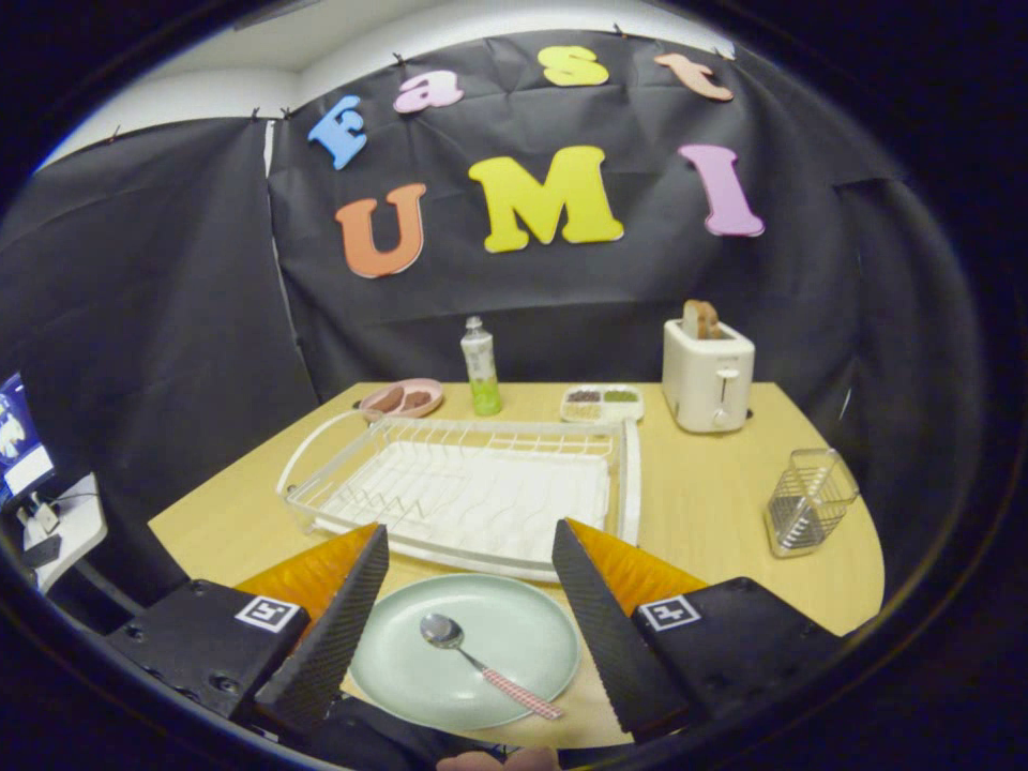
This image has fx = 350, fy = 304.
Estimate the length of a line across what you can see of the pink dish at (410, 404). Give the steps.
Actual size ≈ 20.6 cm
Edge pixels: (358, 402), (443, 395)
Size in the image = √((443 - 358)² + (402 - 395)²) = 85 px
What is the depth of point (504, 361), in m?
0.898
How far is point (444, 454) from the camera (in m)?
0.541
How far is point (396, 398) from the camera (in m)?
0.806
